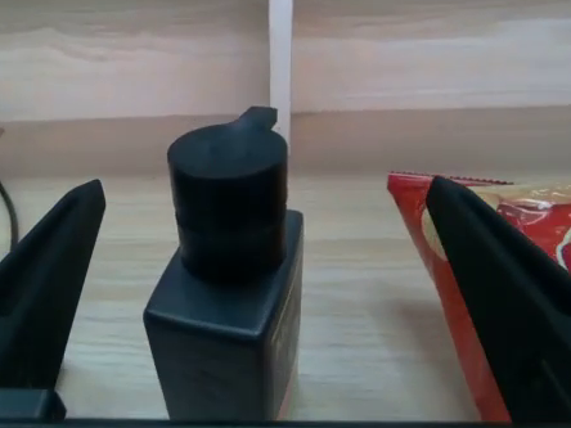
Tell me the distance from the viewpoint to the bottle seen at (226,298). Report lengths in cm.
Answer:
Roughly 11.4 cm from the viewpoint.
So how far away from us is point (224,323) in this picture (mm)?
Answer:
Approximately 108 mm.
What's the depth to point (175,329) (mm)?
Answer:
Point (175,329) sits about 109 mm away.
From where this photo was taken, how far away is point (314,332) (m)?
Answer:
About 0.235 m.
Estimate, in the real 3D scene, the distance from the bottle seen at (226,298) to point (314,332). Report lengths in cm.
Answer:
Around 13.2 cm, point to point.
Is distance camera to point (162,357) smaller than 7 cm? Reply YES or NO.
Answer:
NO
